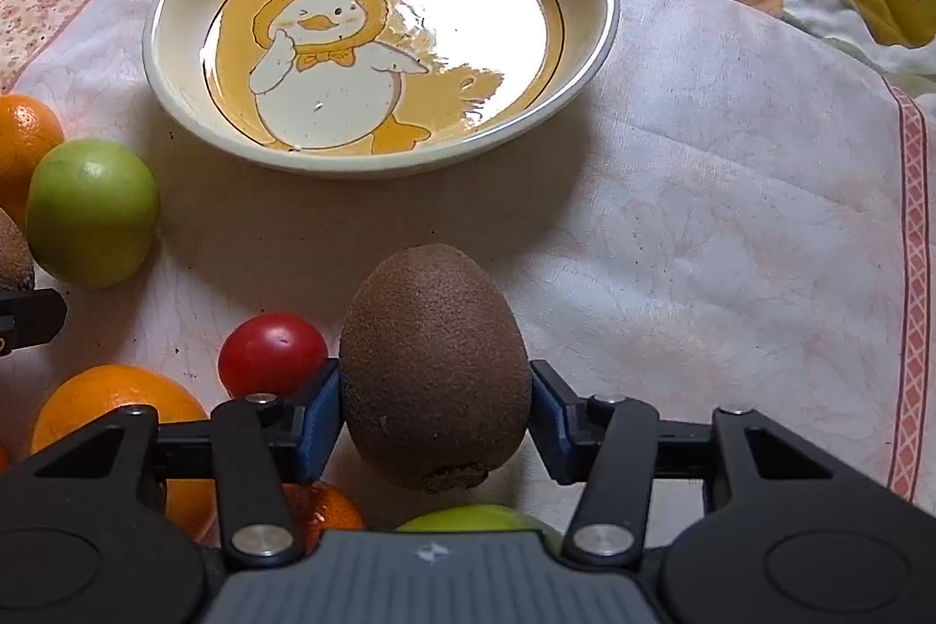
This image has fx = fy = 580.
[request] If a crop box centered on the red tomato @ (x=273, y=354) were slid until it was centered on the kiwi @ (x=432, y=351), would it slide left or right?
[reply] right
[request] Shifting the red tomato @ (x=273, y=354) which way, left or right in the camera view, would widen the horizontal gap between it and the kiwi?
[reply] left
